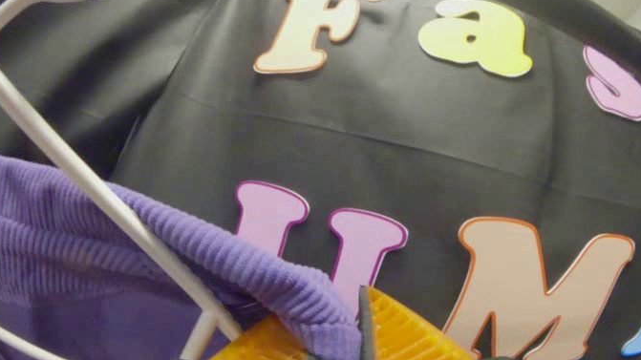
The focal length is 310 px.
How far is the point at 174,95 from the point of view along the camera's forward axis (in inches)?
24.54

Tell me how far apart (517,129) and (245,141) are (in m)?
0.486

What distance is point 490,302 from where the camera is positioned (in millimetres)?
360

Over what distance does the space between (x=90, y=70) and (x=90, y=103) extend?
82mm

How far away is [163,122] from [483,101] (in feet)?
2.127

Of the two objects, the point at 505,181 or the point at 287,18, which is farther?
the point at 287,18

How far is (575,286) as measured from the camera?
32.3 cm

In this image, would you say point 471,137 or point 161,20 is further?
point 161,20

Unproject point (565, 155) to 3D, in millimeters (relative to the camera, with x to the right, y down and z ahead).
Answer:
(406, -40, 389)

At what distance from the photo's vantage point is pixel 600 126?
0.380 metres

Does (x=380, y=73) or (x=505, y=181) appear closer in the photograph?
(x=505, y=181)

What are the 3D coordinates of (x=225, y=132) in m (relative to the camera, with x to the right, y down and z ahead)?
(-0.187, -0.104, 0.574)

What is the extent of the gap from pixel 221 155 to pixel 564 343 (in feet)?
2.389

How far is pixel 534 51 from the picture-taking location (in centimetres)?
45.8

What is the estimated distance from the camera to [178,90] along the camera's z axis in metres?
0.626

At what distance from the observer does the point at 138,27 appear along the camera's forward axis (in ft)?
1.788

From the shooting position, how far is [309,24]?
61.2cm

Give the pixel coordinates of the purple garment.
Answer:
[43, 289]
